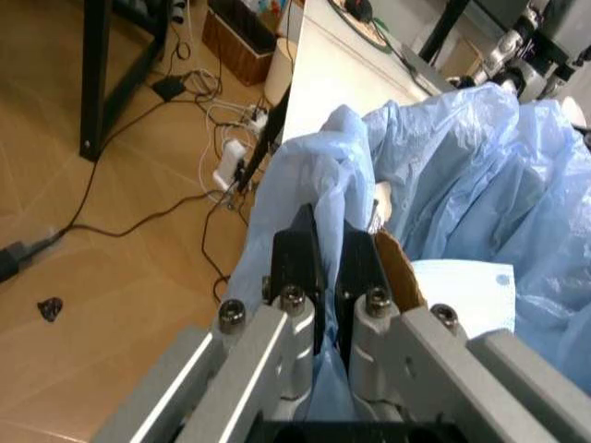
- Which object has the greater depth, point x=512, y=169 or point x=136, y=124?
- point x=136, y=124
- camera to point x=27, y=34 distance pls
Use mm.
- 1216 millimeters
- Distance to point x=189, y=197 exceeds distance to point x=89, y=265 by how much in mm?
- 321 millimeters
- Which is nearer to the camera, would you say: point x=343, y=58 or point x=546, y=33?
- point x=343, y=58
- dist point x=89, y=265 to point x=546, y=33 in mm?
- 1651 millimeters
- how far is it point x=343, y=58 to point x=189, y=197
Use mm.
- 865 millimeters
